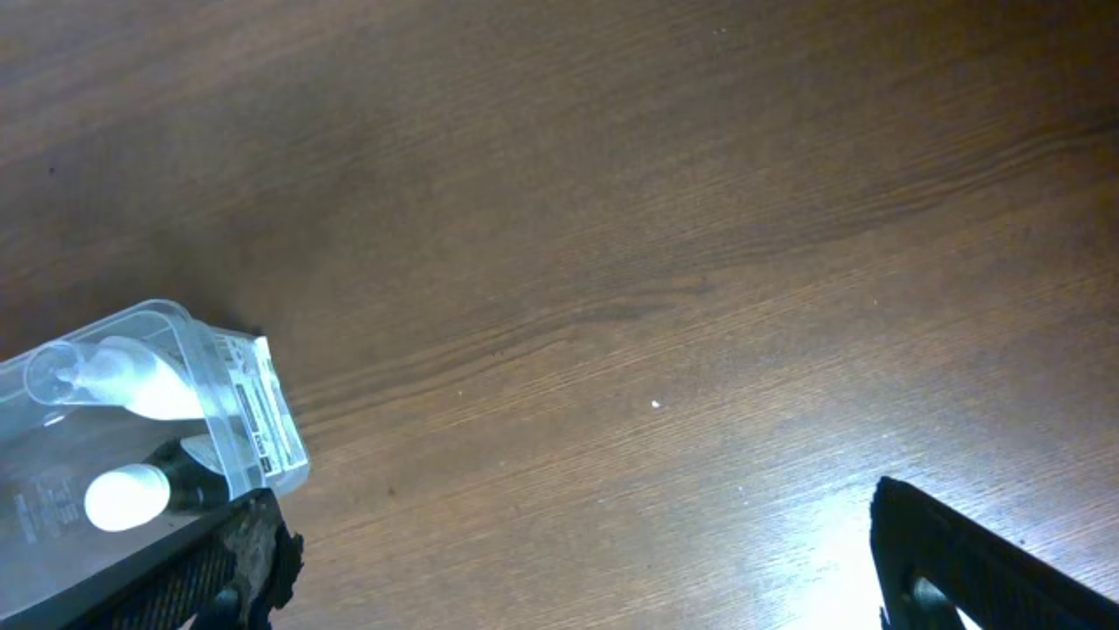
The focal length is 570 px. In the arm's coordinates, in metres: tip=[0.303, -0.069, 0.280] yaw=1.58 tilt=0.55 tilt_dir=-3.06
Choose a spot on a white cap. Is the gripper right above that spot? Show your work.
White cap: at (130, 490)
Going straight down, the gripper lands at: (575, 418)
Offset right in the image ≈ -0.223 m
Offset up in the image ≈ -0.033 m
Image right, in the arm's axes = (cos(yaw), sin(yaw)) = (cos(1.58), sin(1.58)) = (-0.009, 1.000)
Image up, in the arm's axes = (-sin(yaw), cos(yaw)) = (-1.000, -0.009)
Move = offset right × image right + offset up × image up = -0.223 × (-0.009, 1.000) + (-0.033) × (-1.000, -0.009) = (0.035, -0.223) m
Target = tip + move = (0.303, -0.069) + (0.035, -0.223) = (0.338, -0.292) m
Length of the move = √(0.035² + (-0.223)²) = 0.226 m
Lined up (within 0.02 m)? 0.226 ≥ 0.02, so no
